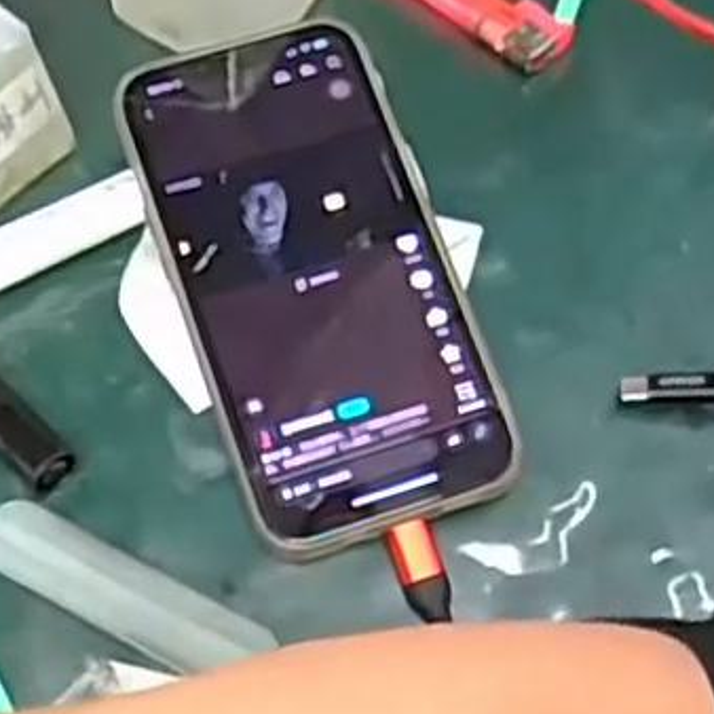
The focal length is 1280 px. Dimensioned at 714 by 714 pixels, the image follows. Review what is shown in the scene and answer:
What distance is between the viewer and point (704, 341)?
35.7 centimetres

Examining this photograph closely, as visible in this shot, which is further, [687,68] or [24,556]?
[687,68]

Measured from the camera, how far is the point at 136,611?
32.1 centimetres

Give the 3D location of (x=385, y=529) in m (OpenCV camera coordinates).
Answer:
(0.007, 0.045, 0.329)

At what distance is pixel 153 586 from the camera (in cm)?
32.5

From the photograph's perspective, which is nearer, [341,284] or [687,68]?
[341,284]

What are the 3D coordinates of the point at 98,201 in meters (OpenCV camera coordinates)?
(-0.073, -0.043, 0.368)

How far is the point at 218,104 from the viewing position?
0.371 meters

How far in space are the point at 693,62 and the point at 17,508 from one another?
24.4 cm

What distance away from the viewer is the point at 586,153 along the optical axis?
0.393 metres

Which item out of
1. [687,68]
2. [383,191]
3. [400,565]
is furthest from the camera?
[687,68]

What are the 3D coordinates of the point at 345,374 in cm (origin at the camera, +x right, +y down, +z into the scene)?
(-0.3, 0.5, 34.1)

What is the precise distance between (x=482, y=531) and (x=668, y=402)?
2.50 inches

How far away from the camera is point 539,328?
14.30 inches

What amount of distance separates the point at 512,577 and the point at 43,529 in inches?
4.82

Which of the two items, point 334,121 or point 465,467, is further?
point 334,121

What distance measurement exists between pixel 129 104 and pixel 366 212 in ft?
0.243

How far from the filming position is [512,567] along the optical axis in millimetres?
327

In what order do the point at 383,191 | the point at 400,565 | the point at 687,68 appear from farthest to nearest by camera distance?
the point at 687,68
the point at 383,191
the point at 400,565

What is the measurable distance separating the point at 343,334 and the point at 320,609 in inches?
2.89

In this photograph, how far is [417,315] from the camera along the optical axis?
0.348 meters

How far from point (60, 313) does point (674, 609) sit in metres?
0.187

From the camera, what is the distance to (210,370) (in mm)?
340
